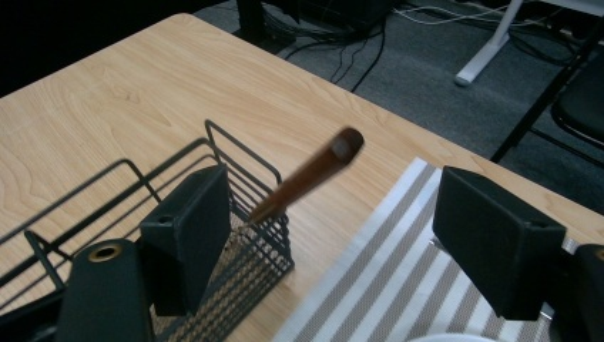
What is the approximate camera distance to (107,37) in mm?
897

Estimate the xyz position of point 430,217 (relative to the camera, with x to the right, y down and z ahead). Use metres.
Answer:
(0.131, 0.047, 0.312)

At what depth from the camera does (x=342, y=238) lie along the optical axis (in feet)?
0.98

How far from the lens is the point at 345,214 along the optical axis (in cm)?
31.5

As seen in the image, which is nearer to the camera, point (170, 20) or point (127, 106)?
point (127, 106)

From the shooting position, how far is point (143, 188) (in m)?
0.34

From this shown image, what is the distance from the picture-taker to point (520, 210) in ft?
0.23

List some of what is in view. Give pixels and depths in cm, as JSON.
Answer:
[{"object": "brown-handled utensil", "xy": [306, 174], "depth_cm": 12.0}]

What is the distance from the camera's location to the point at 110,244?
6.4 cm

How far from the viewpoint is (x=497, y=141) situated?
121.4cm

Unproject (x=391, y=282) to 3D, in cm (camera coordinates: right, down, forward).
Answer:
(7.9, 10.0, 27.4)

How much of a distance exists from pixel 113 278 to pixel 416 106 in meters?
1.42

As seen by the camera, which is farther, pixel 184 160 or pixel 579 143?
pixel 579 143

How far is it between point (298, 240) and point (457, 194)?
22.5cm

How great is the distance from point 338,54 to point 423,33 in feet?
1.69

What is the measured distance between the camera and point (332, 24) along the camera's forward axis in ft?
5.36

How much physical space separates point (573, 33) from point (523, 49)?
1.004 feet

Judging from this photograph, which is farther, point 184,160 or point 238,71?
point 238,71
